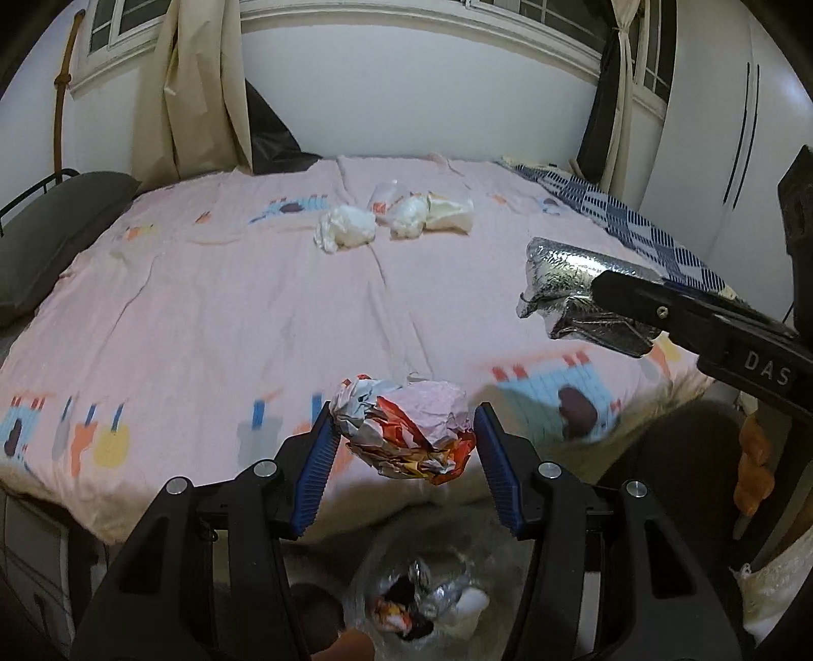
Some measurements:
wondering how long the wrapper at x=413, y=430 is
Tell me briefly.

The length of the wrapper at x=413, y=430 is about 4.8 centimetres.

